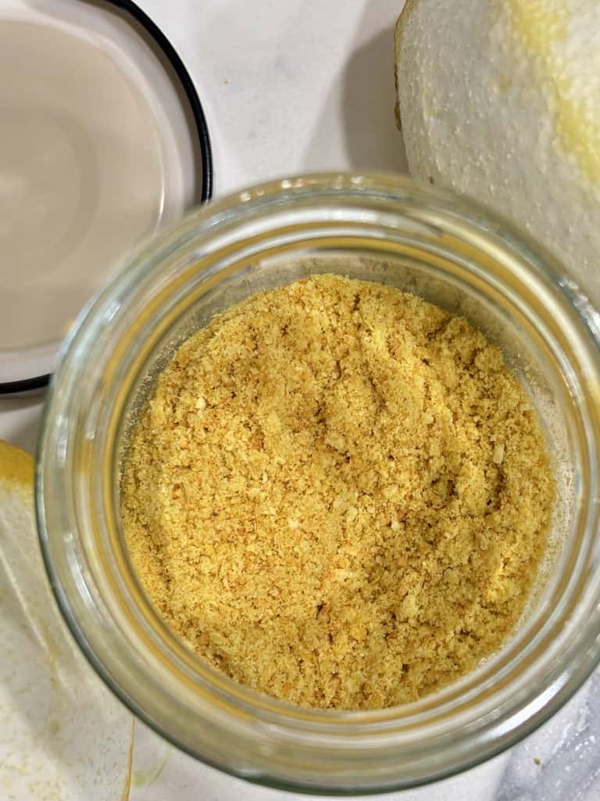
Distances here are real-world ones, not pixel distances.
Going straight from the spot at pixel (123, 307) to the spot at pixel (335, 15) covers 9 cm.
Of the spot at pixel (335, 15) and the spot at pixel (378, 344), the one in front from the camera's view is the spot at pixel (378, 344).
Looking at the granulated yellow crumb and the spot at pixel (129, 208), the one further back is the spot at pixel (129, 208).
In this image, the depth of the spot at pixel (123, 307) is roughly 22 cm.
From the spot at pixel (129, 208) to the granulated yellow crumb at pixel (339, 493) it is 9 cm.
